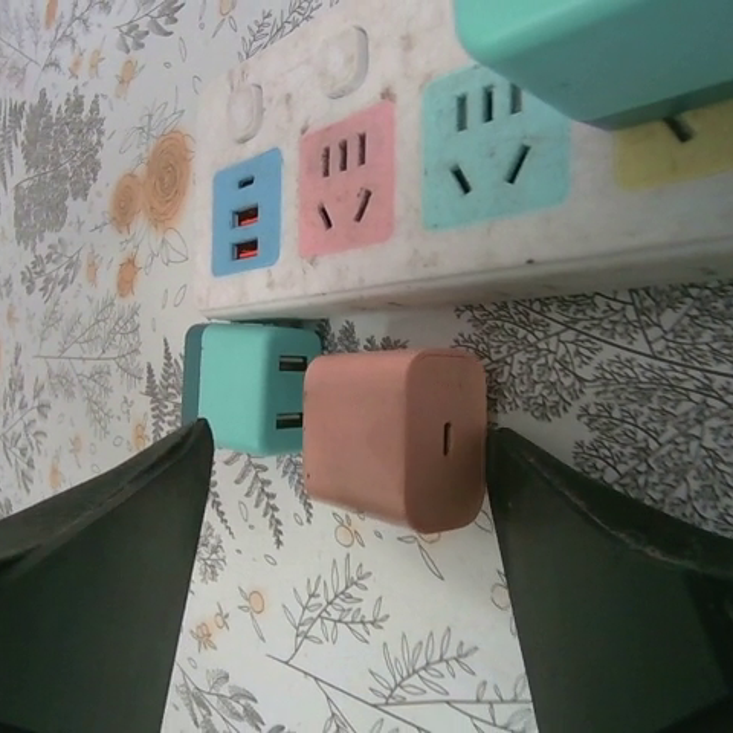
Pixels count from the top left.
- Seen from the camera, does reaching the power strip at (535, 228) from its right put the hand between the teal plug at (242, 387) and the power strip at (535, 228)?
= no
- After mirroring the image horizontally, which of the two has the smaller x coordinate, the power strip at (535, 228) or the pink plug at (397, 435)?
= the power strip
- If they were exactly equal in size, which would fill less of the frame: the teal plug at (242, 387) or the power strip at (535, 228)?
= the teal plug
